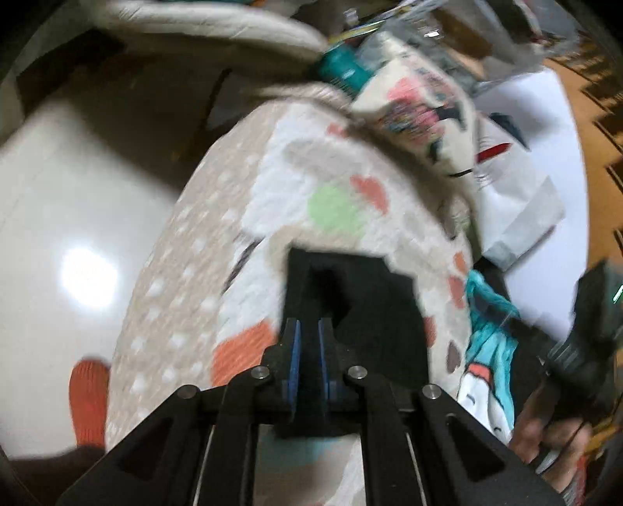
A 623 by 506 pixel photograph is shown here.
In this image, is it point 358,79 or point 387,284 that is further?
point 358,79

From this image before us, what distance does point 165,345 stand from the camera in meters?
0.160

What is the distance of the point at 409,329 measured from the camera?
0.243 m

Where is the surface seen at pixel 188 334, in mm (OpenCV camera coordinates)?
(-99, 59, 169)

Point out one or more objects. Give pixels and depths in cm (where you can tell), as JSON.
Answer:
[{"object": "orange sock", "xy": [90, 397]}, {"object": "black pants", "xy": [362, 296]}, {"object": "heart-patterned blanket", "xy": [273, 187], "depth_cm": 26.0}]

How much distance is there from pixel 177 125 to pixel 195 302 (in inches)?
26.46

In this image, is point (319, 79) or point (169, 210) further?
point (169, 210)

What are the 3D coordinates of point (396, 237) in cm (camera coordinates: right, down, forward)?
(14.3, -4.1, 38.1)

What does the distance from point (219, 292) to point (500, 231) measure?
2.329ft

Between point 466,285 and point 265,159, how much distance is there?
1.757 feet

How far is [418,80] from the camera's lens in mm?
345

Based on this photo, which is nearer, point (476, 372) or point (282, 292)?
point (282, 292)

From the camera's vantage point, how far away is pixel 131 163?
17.86 inches

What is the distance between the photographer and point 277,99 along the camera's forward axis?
1.144 ft

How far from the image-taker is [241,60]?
0.940ft

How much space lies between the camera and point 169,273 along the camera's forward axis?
192 mm

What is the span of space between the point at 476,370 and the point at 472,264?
384mm

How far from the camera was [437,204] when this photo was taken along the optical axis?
1.721 ft
